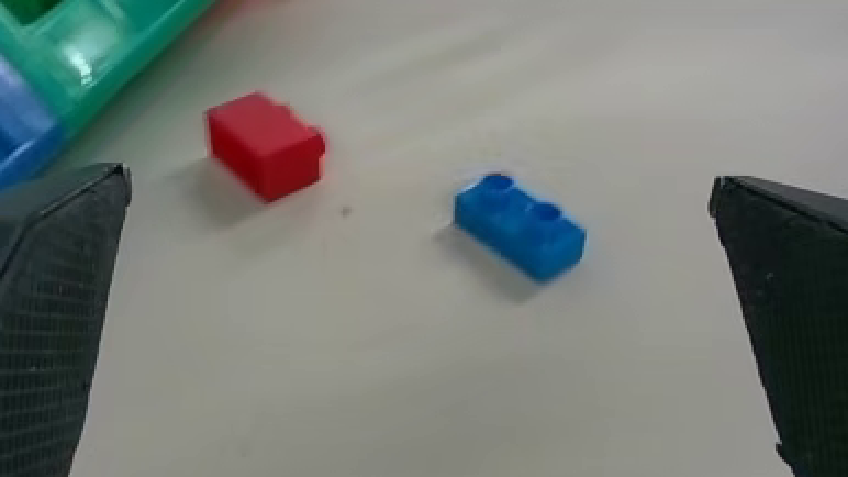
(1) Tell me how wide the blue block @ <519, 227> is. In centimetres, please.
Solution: about 1.6 cm
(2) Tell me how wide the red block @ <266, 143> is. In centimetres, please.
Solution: about 2.4 cm
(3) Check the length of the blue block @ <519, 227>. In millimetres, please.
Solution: about 33 mm
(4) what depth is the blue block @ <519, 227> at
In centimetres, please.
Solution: about 20.6 cm
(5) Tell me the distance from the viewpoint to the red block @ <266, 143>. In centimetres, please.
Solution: about 22.9 cm
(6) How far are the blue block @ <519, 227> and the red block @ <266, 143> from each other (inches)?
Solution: about 2.7 in
